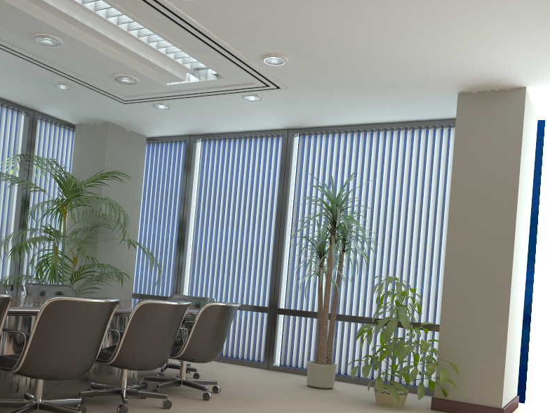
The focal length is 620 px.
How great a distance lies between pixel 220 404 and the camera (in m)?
5.08

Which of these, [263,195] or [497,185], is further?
[263,195]

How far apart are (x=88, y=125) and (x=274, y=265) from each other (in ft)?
10.5

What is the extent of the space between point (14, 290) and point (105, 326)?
166 inches

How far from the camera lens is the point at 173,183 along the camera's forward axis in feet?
29.2

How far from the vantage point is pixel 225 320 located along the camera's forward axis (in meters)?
5.35

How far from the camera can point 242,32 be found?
203 inches

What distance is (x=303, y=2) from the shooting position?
15.0 feet

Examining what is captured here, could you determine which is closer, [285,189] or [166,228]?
[285,189]

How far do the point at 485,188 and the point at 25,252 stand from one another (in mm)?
5661

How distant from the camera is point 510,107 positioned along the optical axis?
5939 mm

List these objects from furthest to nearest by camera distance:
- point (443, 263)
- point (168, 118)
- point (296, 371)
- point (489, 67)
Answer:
point (168, 118) > point (296, 371) > point (443, 263) > point (489, 67)

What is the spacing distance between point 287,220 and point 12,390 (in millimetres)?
4148

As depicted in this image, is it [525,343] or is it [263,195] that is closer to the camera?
[263,195]

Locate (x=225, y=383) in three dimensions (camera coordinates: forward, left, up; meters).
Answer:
(6.18, 0.50, -1.81)

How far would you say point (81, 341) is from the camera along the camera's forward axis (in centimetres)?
383

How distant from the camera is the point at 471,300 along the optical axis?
5.80 metres

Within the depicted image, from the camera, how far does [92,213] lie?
25.0 ft

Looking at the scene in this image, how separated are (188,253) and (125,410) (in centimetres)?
426

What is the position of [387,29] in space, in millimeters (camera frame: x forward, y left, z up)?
(4898, -847, 1328)

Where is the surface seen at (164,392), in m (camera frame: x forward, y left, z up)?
(5.39, 0.99, -1.66)

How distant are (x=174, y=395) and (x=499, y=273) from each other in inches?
124

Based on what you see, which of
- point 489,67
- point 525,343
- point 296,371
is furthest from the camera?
point 525,343
